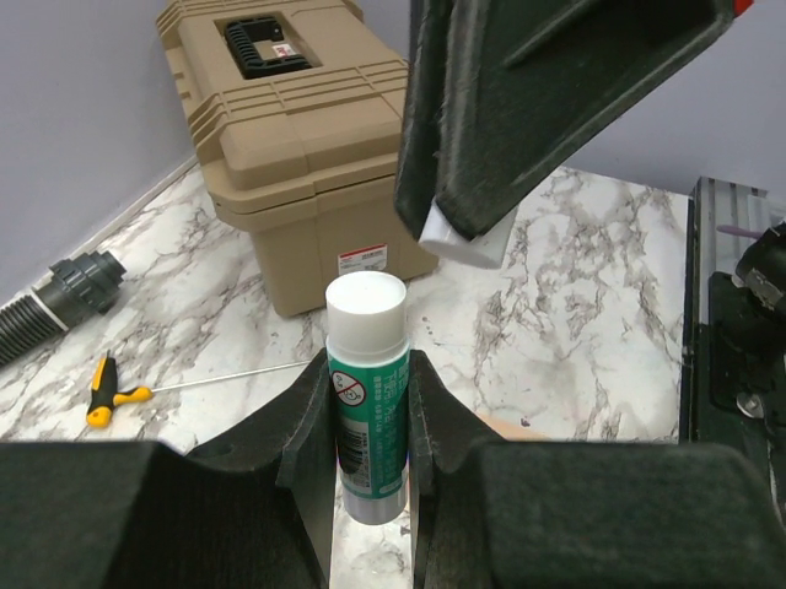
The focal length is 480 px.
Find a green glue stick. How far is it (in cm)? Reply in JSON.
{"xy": [366, 313], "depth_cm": 10.0}
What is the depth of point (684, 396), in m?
0.486
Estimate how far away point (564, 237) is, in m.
0.642
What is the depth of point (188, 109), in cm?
47.8
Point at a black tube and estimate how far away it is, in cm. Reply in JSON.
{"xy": [82, 288], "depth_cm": 49.9}
